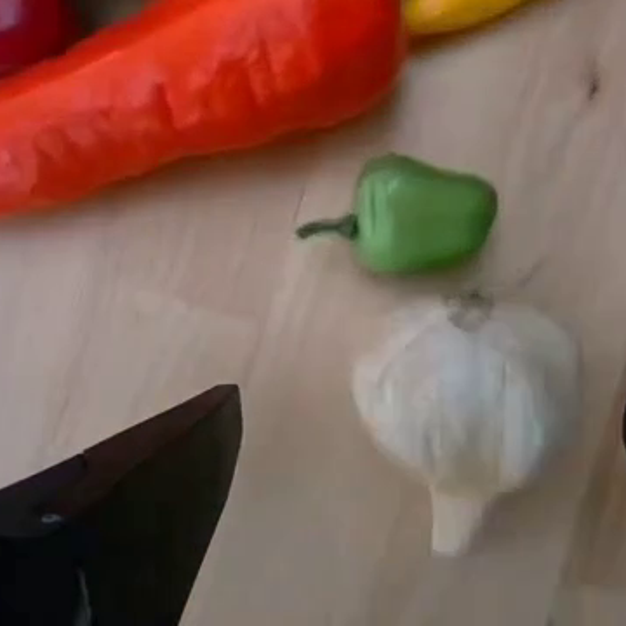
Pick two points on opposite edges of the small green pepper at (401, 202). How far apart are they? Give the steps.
Actual span ≈ 2.6 cm
Opposite edges: (381, 274), (414, 158)
Span in pixels = √((414 − 381)² + (274 − 158)²) = 121 px
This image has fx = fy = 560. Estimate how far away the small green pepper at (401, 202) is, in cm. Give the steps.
Distance from the camera = focal length × actual span / span in pixels = 560 × 2.6 / 121 = 12.0 cm
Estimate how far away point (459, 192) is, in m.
0.121
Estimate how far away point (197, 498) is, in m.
0.091
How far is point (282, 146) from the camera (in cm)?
14.1
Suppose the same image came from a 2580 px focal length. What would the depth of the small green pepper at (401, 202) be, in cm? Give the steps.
Distance from the camera = focal length × actual span / span in pixels = 2580 × 2.6 / 121 = 55.4 cm
